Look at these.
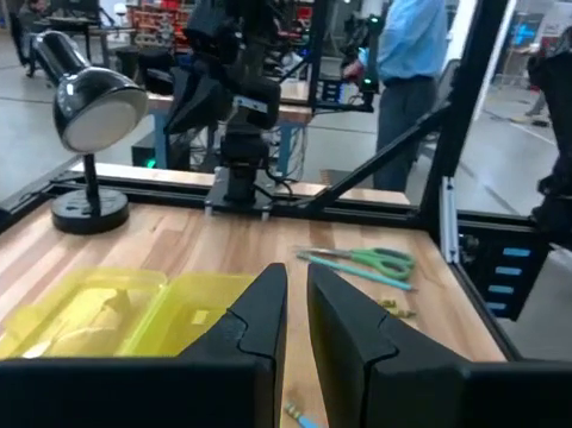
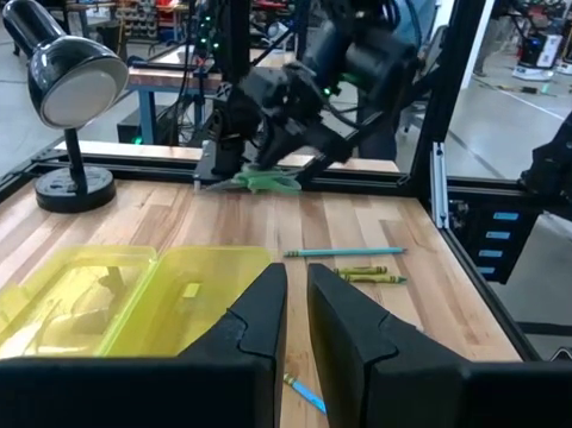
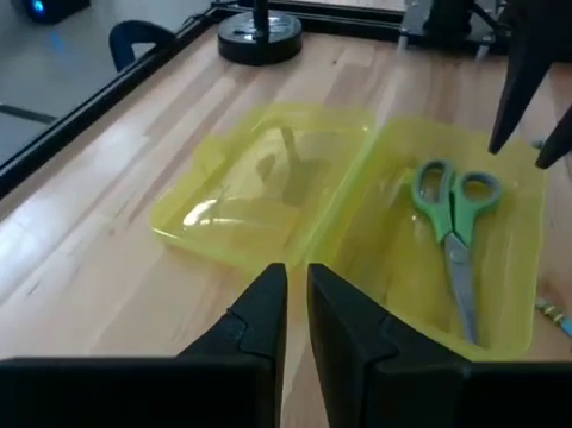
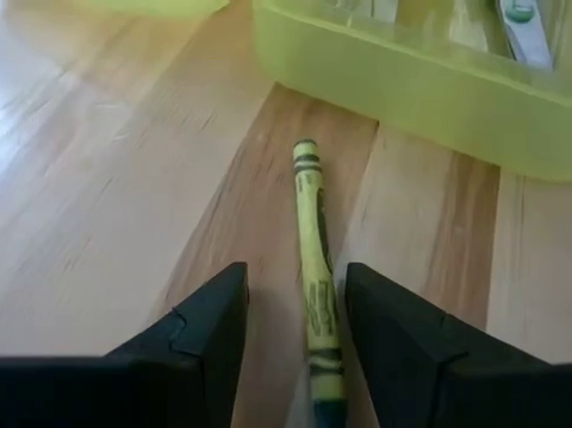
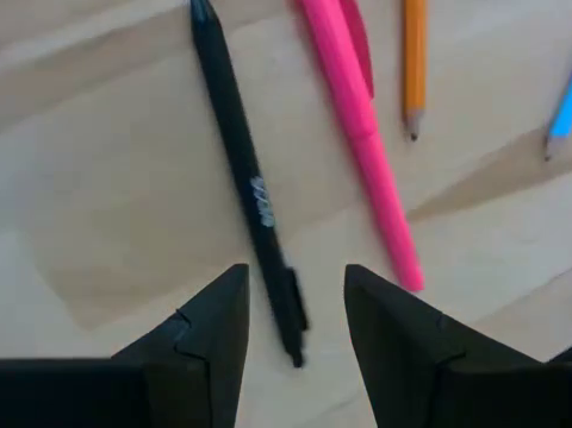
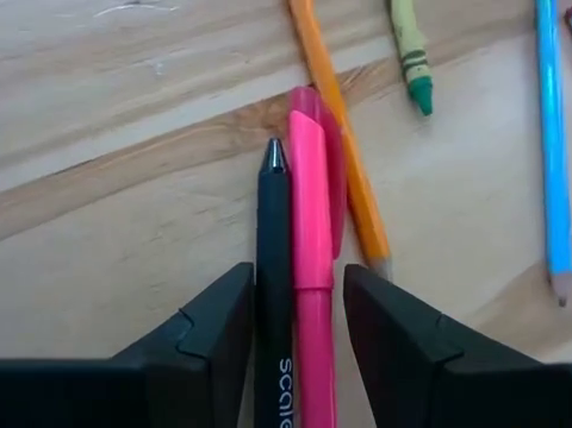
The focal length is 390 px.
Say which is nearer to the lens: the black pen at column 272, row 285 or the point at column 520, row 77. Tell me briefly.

I'd say the black pen at column 272, row 285.

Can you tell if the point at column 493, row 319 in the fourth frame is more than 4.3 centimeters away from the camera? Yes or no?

yes

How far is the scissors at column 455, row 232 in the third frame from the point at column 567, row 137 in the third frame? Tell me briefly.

Around 12.7 centimeters.

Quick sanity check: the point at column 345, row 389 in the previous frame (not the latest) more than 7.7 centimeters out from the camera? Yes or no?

yes

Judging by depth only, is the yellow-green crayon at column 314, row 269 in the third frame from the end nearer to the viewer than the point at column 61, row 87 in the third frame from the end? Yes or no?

yes

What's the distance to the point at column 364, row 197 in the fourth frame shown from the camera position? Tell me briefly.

Around 11.4 centimeters.

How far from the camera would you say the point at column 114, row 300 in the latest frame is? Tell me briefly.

I'd estimate 8.5 centimeters.

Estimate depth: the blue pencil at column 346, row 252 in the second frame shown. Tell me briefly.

Approximately 56.9 centimeters.

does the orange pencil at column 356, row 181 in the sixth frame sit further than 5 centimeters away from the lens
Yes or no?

yes

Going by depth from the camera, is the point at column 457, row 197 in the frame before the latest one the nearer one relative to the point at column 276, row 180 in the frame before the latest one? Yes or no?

no

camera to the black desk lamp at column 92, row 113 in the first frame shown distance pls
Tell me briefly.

I'd say 46.0 centimeters.

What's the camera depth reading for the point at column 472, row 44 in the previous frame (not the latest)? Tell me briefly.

Close to 15.7 centimeters.

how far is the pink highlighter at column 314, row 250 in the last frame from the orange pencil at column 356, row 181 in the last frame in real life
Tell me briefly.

Around 2.5 centimeters.

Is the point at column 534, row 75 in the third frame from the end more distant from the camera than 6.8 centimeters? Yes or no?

yes

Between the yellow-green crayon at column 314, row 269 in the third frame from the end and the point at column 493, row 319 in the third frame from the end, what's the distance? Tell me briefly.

About 4.7 centimeters apart.

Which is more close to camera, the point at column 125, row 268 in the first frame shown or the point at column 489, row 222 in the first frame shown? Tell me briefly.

Going with the point at column 125, row 268 in the first frame shown.

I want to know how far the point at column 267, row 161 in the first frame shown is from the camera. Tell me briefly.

Around 70.8 centimeters.

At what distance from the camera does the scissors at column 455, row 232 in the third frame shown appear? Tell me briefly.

Maybe 32.0 centimeters.

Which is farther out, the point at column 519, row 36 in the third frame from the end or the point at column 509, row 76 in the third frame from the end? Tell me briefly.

Probably the point at column 519, row 36 in the third frame from the end.

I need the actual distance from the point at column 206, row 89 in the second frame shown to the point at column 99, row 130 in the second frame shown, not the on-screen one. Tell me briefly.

Roughly 172.3 centimeters in a straight line.

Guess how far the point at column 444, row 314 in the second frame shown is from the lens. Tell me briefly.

47.6 centimeters.

